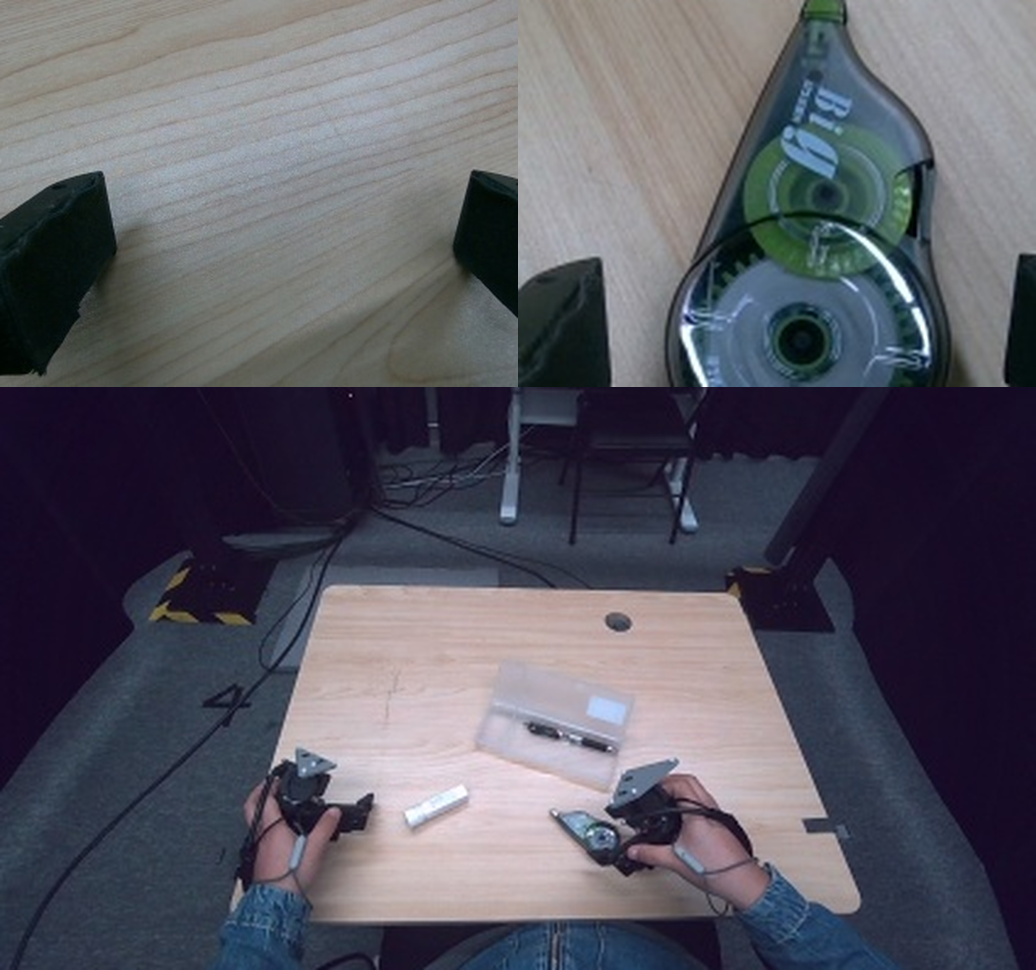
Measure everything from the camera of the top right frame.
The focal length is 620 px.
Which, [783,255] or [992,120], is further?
[992,120]

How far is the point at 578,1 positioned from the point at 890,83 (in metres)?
0.075

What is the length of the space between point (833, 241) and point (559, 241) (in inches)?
2.30

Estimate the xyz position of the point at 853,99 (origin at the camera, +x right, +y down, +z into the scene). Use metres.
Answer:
(0.015, -0.018, 0.121)

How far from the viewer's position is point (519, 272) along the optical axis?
12.5 cm

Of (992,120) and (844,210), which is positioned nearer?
(844,210)

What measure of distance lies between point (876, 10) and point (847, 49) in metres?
0.024

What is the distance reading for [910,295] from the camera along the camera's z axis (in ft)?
0.346

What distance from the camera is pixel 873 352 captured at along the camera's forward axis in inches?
4.04

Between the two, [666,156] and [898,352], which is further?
[666,156]

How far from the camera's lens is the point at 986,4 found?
0.143 m

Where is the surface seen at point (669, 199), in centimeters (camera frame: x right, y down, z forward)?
(-2.3, 0.1, 13.0)

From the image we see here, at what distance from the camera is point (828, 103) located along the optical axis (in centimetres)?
12.0

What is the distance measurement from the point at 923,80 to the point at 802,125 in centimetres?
3.5

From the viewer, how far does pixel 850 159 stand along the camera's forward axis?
116 mm

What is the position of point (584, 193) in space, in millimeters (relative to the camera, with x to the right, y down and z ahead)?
(-41, 0, 131)

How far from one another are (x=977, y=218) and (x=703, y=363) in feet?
0.205

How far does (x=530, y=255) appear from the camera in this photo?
0.414ft

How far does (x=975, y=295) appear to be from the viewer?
0.394ft

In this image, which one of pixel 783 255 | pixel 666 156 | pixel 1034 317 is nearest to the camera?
pixel 1034 317

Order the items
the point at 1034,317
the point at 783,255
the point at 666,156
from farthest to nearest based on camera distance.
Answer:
the point at 666,156 > the point at 783,255 > the point at 1034,317

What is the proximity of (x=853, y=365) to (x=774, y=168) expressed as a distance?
0.039 m

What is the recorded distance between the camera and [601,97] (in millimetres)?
139
